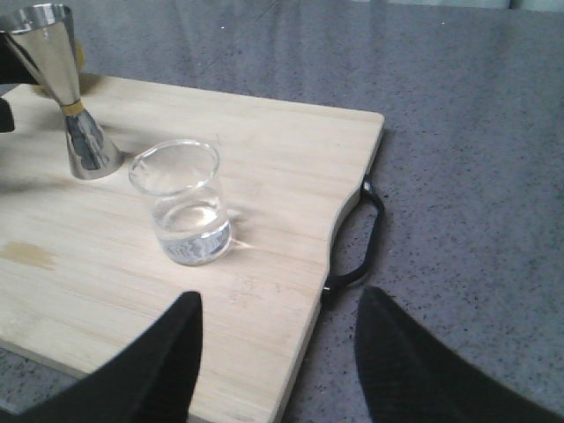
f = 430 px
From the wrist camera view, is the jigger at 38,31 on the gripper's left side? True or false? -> true
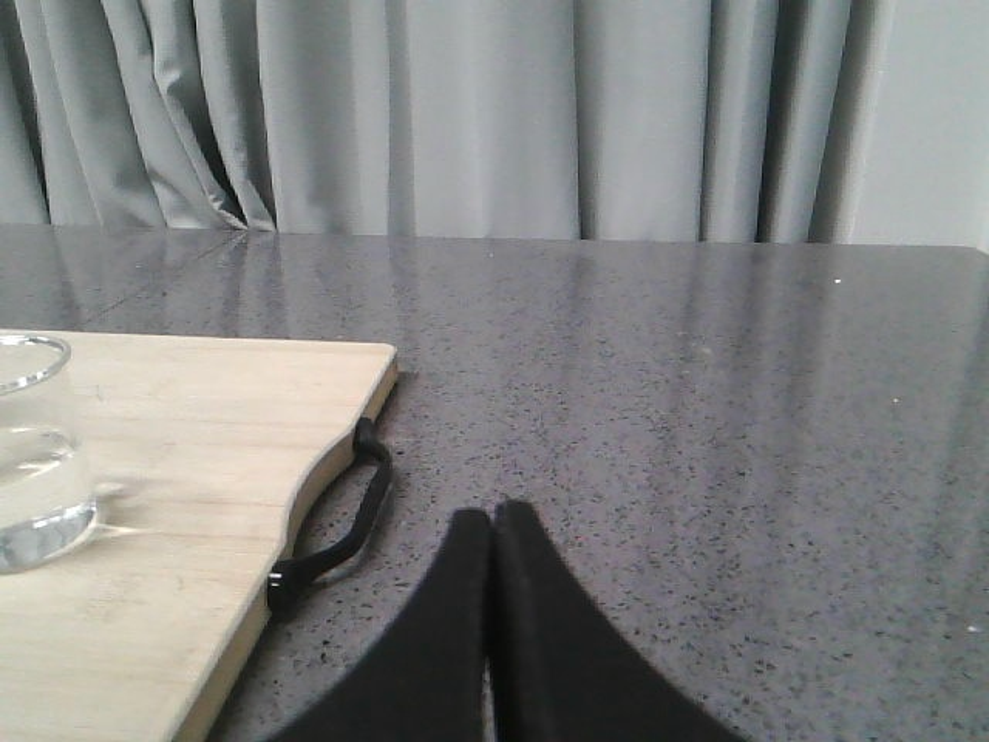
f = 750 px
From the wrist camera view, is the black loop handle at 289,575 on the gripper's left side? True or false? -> true
